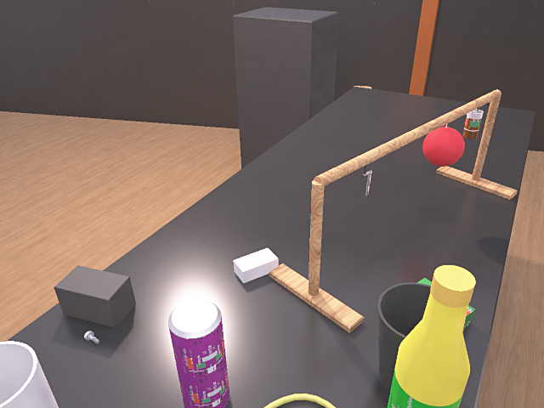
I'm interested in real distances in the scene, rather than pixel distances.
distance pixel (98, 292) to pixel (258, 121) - 157.2 cm.
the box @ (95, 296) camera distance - 59.0 cm.
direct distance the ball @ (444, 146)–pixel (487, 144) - 21.4 cm.
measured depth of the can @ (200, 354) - 43.7 cm.
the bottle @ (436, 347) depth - 35.9 cm.
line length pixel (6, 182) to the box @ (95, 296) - 216.9 cm.
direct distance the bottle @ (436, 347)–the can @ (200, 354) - 22.0 cm.
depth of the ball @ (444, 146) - 72.8 cm.
